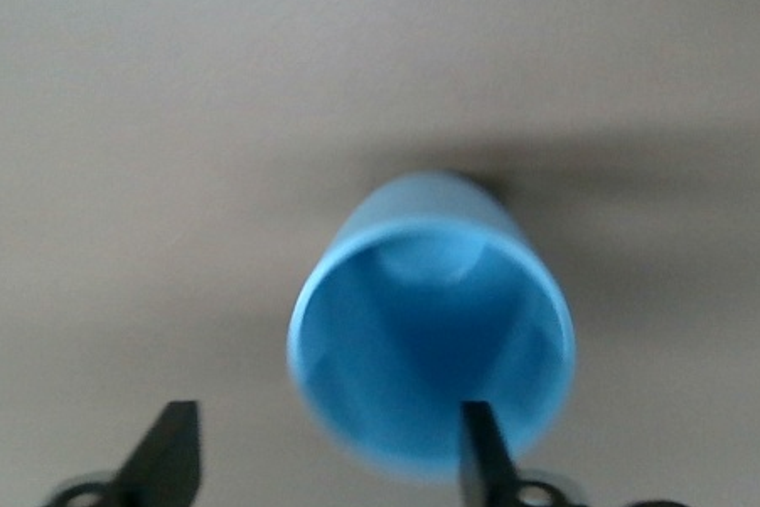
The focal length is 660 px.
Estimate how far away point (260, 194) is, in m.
0.270
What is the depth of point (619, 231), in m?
0.261
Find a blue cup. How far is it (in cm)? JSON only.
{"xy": [428, 310], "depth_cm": 26.1}
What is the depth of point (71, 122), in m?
0.267
